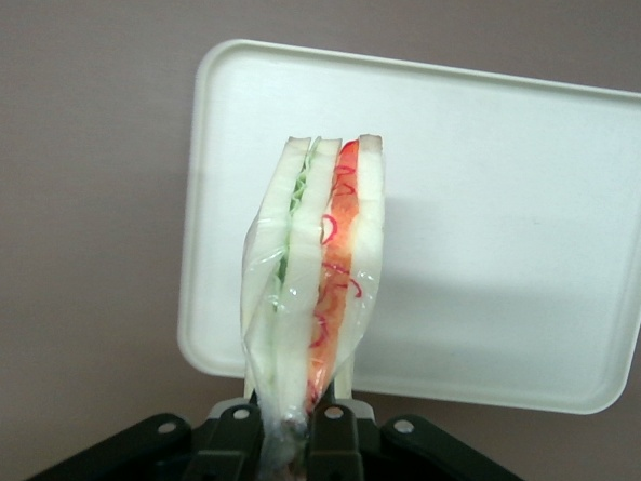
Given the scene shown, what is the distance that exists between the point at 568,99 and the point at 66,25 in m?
0.390

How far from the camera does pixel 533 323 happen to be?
34.5 cm

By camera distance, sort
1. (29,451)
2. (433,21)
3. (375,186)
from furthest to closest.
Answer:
(29,451), (433,21), (375,186)

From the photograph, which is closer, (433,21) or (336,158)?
(336,158)

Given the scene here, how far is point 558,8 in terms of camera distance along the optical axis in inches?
12.35

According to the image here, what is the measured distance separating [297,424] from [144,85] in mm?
302

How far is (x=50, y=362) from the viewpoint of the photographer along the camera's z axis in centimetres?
36.3

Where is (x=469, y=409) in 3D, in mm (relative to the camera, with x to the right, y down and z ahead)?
(130, 147, 359)

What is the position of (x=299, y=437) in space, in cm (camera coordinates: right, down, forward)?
(-0.6, 5.6, 11.8)

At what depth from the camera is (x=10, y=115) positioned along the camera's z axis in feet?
1.100

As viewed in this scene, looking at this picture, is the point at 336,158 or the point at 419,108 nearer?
the point at 336,158

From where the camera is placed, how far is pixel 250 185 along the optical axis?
336 millimetres

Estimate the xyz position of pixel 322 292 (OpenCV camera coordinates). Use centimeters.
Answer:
(0.1, 1.7, 13.8)

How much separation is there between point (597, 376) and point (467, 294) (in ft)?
0.449

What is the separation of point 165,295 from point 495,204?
28.0 cm

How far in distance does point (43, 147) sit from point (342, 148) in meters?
0.278

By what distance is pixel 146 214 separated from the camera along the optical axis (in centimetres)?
34.3

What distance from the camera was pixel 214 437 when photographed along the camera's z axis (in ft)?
0.348

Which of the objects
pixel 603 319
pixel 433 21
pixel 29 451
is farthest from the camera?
pixel 29 451

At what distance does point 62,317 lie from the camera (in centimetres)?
35.7

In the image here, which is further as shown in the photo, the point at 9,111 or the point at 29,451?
the point at 29,451

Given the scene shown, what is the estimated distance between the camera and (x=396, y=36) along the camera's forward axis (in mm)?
320

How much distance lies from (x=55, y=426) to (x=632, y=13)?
1.902ft
